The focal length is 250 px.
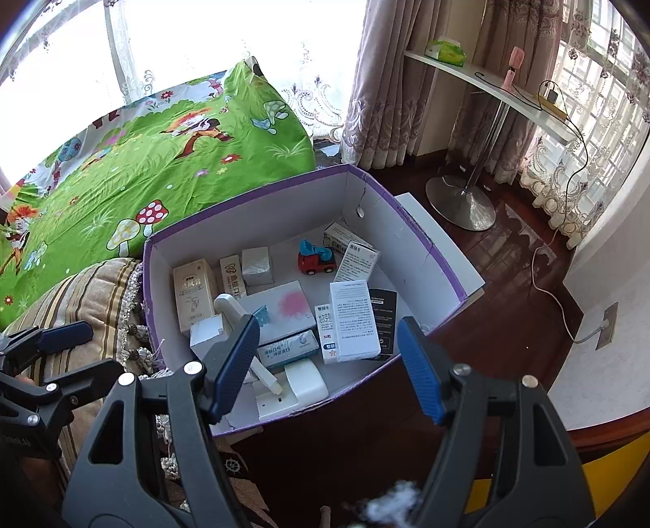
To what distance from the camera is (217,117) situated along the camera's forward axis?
1.541 feet

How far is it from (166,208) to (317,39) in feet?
2.800

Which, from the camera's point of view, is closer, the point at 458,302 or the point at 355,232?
the point at 458,302

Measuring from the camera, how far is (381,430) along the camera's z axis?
2.082ft

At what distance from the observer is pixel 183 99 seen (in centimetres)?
53.9

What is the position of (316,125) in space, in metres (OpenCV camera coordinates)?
(-0.060, -0.611, 1.097)

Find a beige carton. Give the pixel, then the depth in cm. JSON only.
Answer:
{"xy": [193, 294], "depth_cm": 28.0}

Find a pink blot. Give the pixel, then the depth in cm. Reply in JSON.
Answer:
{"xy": [294, 304], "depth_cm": 30.0}

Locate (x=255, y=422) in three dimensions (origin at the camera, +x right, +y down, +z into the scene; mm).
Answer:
(-89, 204, 240)

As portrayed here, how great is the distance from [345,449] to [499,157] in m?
1.648

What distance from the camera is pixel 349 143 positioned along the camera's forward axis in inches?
42.93

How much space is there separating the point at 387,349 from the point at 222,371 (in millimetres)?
230

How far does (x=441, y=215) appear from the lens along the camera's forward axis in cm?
114.0

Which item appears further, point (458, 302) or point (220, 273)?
point (220, 273)

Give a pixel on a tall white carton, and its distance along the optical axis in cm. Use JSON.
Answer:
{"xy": [353, 320], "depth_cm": 25.0}

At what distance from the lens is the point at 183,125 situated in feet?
1.510

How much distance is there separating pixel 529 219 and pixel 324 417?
5.092 ft

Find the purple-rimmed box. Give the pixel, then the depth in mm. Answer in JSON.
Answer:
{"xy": [410, 227], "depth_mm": 284}

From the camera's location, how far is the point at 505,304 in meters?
0.880

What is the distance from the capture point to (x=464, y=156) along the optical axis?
1.384 meters

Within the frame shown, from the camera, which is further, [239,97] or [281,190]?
[239,97]
